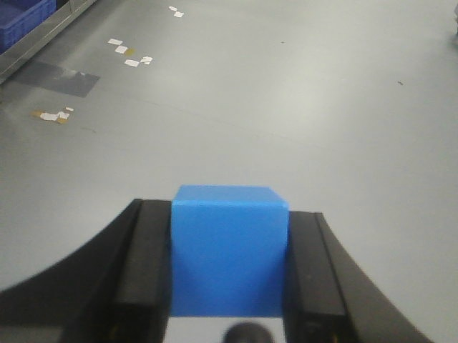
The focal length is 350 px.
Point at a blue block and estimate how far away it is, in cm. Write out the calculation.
Position in the image: (229, 261)
Edge pixels: (229, 316), (230, 186)
Size in the image = √((230 - 229)² + (316 - 186)²) = 130 px
Real size ≈ 4.1 cm
Distance from the camera = focal length × real size / size in the image = 350 × 4.1 / 130 = 11.0 cm
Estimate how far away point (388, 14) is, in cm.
251.6
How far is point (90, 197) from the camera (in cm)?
119.1
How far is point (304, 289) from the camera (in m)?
0.082
